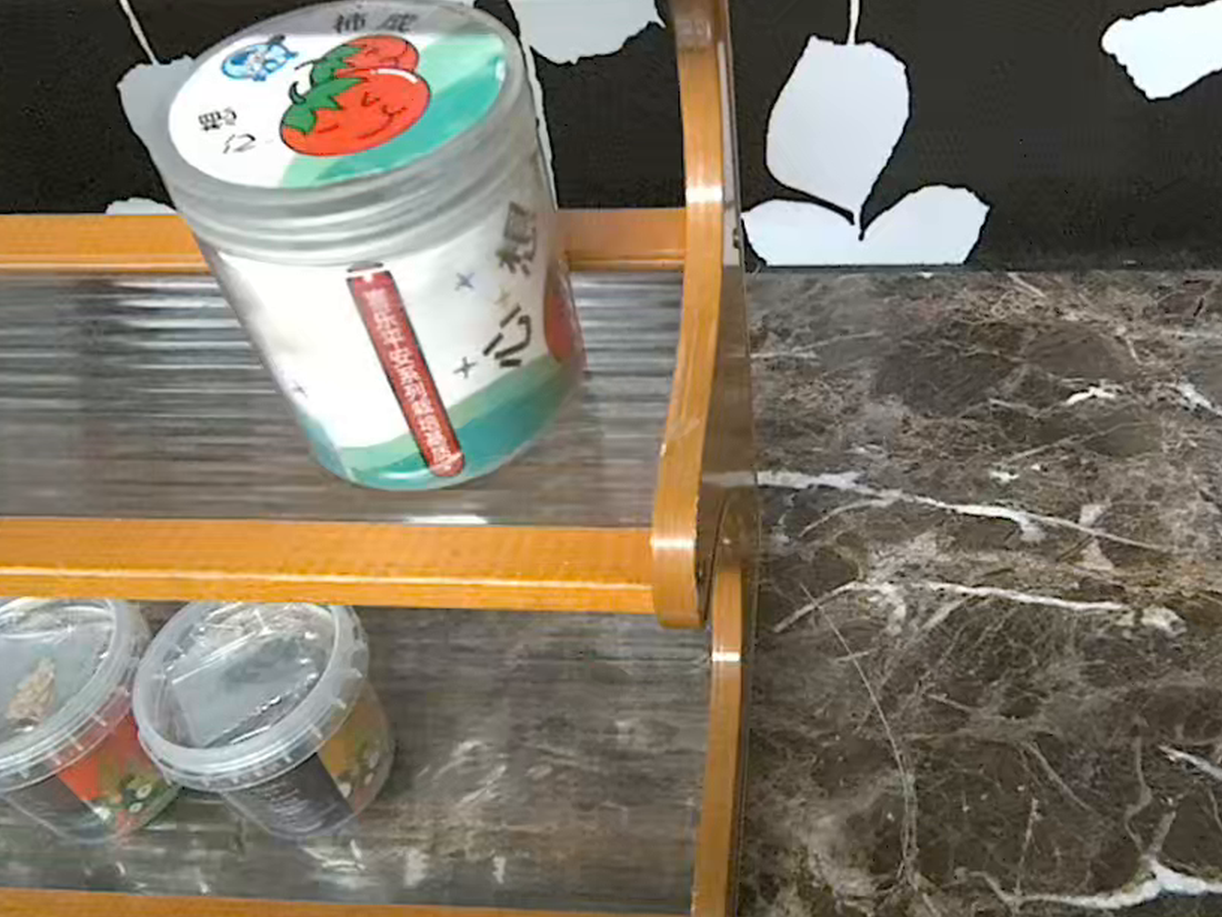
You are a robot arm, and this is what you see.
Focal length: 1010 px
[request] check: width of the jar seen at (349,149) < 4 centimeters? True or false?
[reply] false
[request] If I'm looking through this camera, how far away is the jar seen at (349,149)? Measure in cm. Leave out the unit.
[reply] 21.4
